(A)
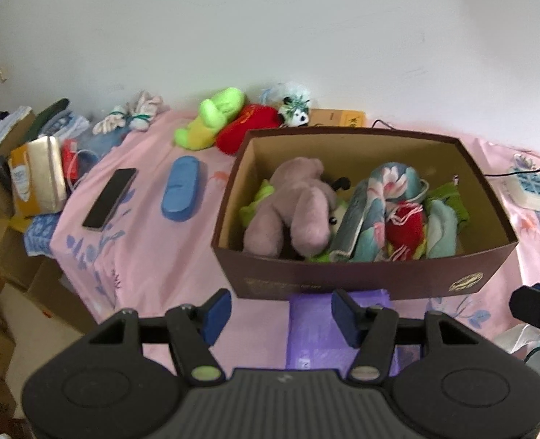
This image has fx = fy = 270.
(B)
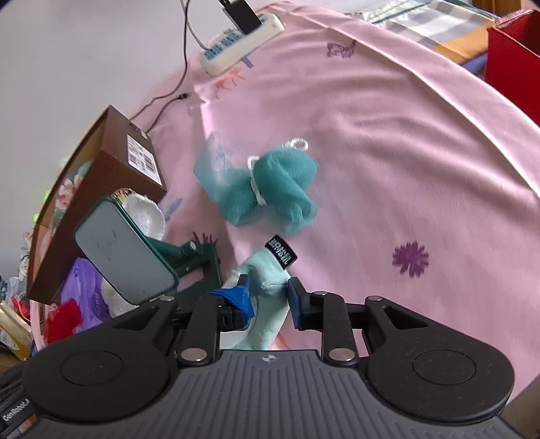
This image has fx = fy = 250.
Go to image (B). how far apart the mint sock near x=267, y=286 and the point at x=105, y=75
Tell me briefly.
Somewhere around 0.660 meters.
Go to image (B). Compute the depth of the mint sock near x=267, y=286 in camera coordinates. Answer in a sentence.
It's about 0.127 meters away.
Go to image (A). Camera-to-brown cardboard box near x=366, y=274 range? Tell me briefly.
Around 0.220 meters.
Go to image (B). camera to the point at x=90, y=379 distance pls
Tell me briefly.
Depth: 0.038 meters.
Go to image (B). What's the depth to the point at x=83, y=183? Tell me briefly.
About 0.230 meters.
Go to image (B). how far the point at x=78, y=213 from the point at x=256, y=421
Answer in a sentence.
That's roughly 0.314 meters.
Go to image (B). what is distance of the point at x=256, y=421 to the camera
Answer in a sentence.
It's about 0.036 meters away.
